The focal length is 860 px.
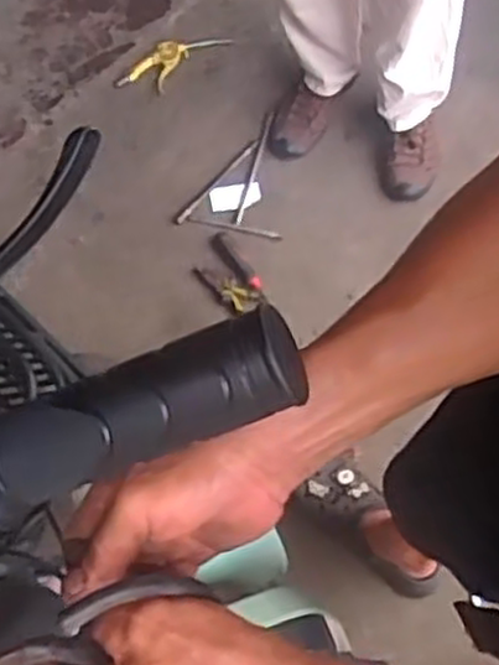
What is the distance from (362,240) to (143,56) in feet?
1.807

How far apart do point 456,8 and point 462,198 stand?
40.91 inches

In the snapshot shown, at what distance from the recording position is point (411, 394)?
427mm

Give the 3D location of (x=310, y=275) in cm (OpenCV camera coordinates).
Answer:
(10.3, -10.0, 147.2)

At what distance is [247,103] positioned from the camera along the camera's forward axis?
1596 mm

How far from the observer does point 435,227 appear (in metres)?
0.417

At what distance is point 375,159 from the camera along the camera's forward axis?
59.53 inches

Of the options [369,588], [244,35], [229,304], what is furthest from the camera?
[244,35]

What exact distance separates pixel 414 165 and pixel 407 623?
73.8 centimetres

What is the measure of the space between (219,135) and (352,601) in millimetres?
823

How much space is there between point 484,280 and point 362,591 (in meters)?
0.990

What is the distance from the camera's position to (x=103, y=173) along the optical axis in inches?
59.45

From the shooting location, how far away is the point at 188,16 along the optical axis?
63.75 inches

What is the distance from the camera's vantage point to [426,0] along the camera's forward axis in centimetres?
128.8

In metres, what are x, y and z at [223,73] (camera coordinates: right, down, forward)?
(-0.049, -0.495, 1.601)

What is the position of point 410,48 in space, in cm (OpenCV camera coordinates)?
(26.3, -46.2, 136.7)

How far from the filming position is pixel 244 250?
1.493 meters

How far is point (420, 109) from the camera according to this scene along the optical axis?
1.452 meters

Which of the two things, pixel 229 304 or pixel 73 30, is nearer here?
pixel 229 304

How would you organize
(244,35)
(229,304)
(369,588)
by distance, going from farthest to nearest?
(244,35), (229,304), (369,588)

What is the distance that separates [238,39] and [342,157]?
0.329 m
